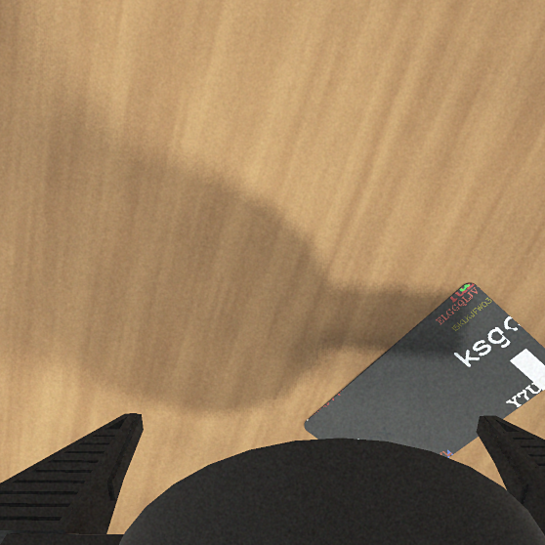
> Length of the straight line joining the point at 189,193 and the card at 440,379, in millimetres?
113
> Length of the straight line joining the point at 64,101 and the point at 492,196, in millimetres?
137
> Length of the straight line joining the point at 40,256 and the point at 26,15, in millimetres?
76
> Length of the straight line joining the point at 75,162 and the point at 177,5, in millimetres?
57
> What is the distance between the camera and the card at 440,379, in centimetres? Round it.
17
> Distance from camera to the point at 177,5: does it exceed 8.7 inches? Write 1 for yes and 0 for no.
0
